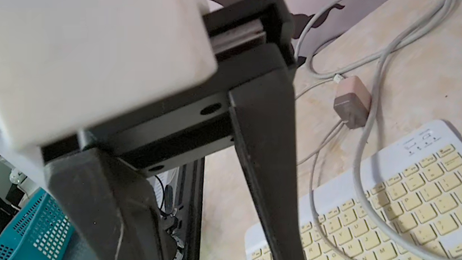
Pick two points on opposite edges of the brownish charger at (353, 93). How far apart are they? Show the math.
True span ≈ 5.9 cm
Edges: (348, 127), (357, 76)
Span in pixels = √((357 − 348)² + (127 − 76)²) = 52 px
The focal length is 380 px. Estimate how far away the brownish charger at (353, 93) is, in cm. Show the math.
Distance = focal length × true span ÷ span in pixels = 380 × 5.9 ÷ 52 = 43.1 cm
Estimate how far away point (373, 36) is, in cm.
55.1
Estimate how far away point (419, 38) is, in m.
0.478
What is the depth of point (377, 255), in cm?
33.5
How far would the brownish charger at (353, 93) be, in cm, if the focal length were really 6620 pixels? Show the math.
Distance = focal length × true span ÷ span in pixels = 6620 × 5.9 ÷ 52 = 751.1 cm
